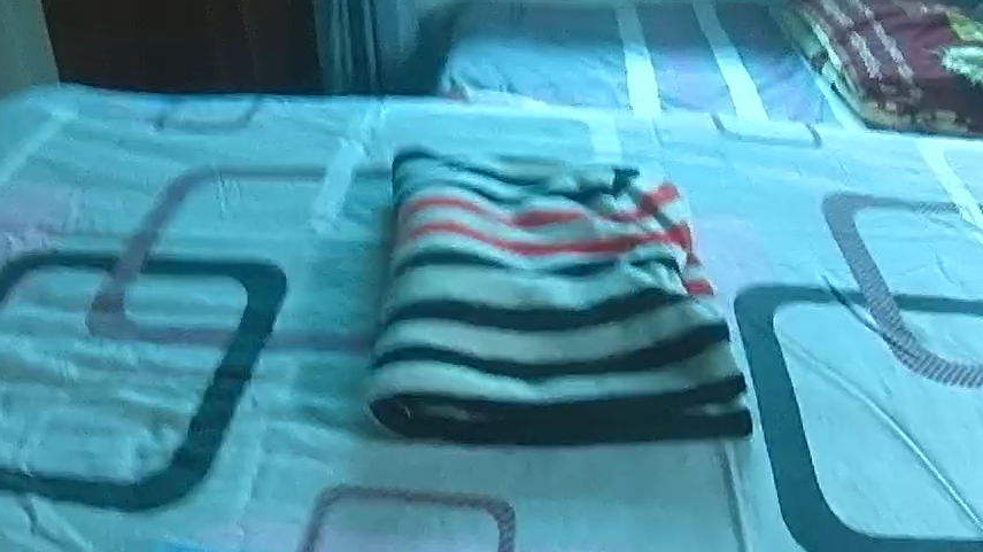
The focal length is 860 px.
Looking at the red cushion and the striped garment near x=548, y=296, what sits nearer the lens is the striped garment.
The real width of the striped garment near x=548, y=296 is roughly 19.8cm.
